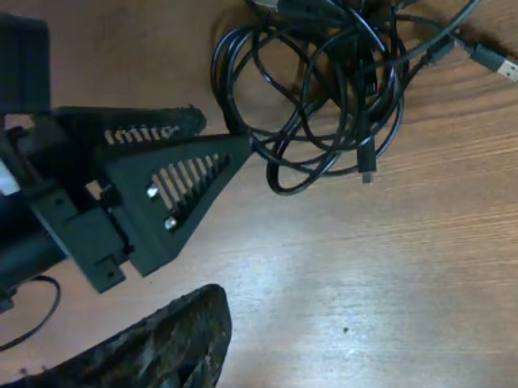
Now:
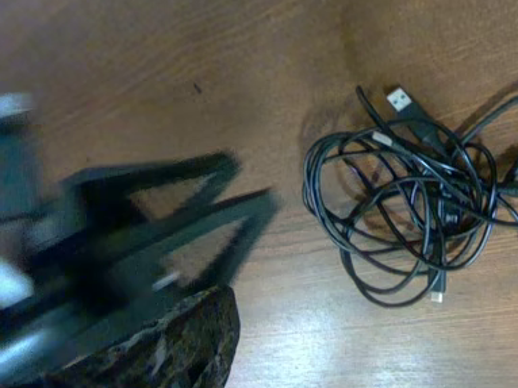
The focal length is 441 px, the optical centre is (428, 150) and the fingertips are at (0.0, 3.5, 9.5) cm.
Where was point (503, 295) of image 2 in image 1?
[443, 208]
